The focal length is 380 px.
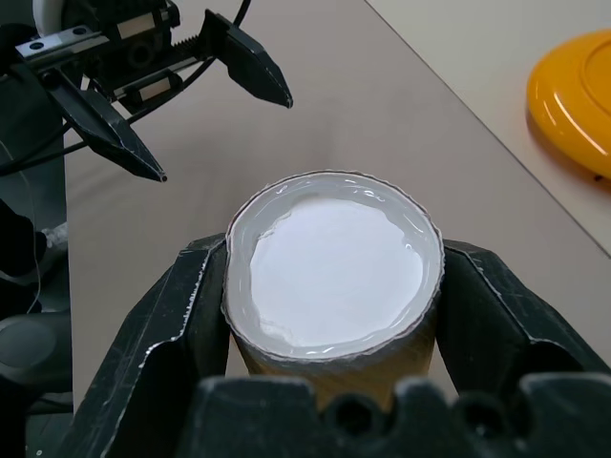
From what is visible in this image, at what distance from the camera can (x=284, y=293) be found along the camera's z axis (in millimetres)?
87

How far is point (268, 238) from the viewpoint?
9.7 cm

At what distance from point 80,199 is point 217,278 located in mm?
333

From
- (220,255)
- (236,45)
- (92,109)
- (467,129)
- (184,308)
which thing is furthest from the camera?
(467,129)

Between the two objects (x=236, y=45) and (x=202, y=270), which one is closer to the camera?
(x=202, y=270)

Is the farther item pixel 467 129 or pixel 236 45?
pixel 467 129

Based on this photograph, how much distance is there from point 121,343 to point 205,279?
19 mm

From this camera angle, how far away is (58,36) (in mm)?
167

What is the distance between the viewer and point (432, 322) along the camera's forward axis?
8.4 centimetres

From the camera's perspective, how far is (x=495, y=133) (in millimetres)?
348

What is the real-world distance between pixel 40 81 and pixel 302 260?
0.149 meters

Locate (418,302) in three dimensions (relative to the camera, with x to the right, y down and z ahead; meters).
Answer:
(0.025, 0.015, 0.079)

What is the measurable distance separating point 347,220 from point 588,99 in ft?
1.053

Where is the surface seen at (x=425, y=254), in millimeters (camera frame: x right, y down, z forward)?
(28, 6, 86)

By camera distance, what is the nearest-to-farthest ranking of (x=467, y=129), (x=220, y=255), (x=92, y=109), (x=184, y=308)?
(x=184, y=308) < (x=220, y=255) < (x=92, y=109) < (x=467, y=129)

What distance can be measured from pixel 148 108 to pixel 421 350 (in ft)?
0.666

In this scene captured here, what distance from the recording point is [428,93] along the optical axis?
0.385m

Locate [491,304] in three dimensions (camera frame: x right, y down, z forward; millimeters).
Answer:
(33, 13, 66)

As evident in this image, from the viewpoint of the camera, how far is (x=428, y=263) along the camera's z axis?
84mm

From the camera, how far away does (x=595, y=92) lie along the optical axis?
0.306 m

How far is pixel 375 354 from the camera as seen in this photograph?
74 mm

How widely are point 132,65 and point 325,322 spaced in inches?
7.13

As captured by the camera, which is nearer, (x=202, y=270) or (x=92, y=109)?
(x=202, y=270)
